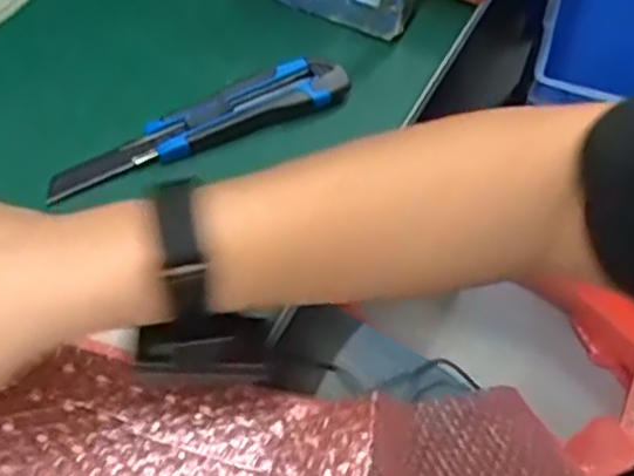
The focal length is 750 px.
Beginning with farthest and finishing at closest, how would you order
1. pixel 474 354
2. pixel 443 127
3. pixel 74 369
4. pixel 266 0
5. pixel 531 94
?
pixel 474 354 → pixel 531 94 → pixel 266 0 → pixel 74 369 → pixel 443 127

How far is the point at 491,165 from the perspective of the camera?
0.33 m

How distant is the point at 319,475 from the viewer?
1.188 feet

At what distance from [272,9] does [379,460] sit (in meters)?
0.36

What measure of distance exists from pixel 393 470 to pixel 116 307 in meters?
0.20

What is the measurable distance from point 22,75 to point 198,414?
272 millimetres

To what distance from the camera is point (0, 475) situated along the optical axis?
362 millimetres

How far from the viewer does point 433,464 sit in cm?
45.6

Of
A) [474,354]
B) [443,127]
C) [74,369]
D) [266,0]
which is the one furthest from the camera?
[474,354]

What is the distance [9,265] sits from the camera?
306 mm

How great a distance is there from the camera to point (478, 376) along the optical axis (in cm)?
124.7

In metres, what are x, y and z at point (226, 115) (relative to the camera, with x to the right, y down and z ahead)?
(-0.060, -0.081, 0.498)

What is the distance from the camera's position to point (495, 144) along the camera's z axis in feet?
1.09

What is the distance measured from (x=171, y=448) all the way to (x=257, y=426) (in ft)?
0.14

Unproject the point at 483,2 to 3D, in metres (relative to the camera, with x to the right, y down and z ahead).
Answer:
(0.132, -0.186, 0.599)

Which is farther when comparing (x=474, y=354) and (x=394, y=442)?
(x=474, y=354)

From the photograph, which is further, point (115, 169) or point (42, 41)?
point (42, 41)

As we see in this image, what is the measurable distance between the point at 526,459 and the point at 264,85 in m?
0.31

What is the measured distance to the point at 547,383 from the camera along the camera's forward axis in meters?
1.22

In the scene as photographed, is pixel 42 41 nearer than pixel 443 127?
No

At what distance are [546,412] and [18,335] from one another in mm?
1097

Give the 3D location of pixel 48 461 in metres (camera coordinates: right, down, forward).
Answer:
(-0.131, 0.109, 0.366)

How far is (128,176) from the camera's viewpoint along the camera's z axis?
47.8 centimetres
